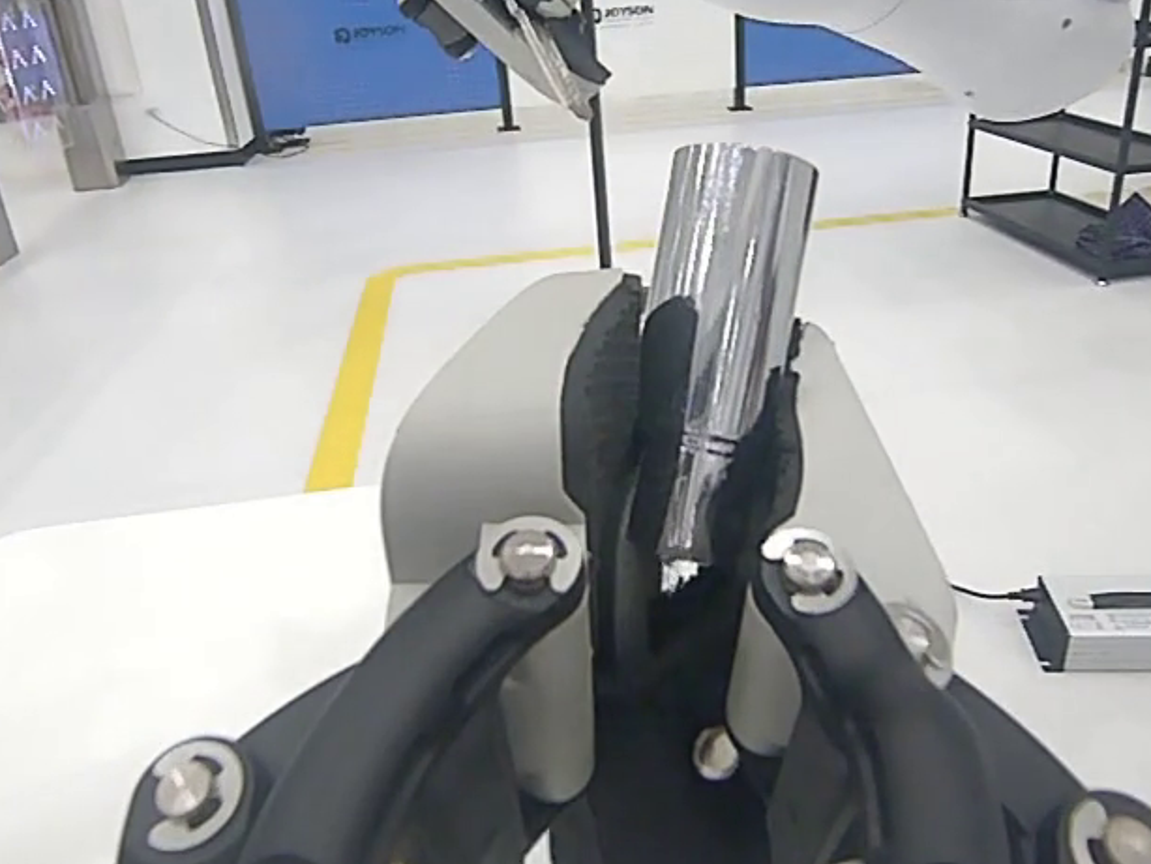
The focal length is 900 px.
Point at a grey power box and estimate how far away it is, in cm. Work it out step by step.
Pixel: (1082, 623)
Opposite edges: (1133, 576), (1133, 670)
Apparent span = 670 − 576 = 94 px
True span ≈ 14.0 cm
Depth = focal length × true span / apparent span = 900 × 14.0 / 94 = 134.0 cm
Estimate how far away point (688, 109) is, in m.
5.24
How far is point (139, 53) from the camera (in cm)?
445.7
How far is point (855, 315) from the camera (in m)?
2.54
